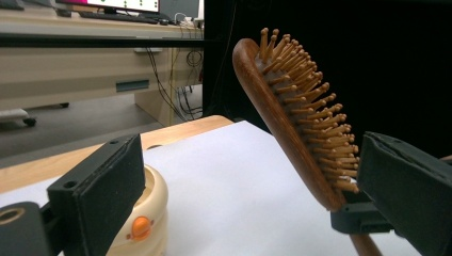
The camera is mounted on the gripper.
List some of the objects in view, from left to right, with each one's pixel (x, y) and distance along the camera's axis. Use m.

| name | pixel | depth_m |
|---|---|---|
| office chair | [14, 114] | 1.479 |
| beige desk | [29, 77] | 1.102 |
| beige desk | [32, 172] | 0.379 |
| black keyboard | [107, 16] | 1.371 |
| cream plastic container | [145, 230] | 0.204 |
| wooden hairbrush | [281, 80] | 0.130 |

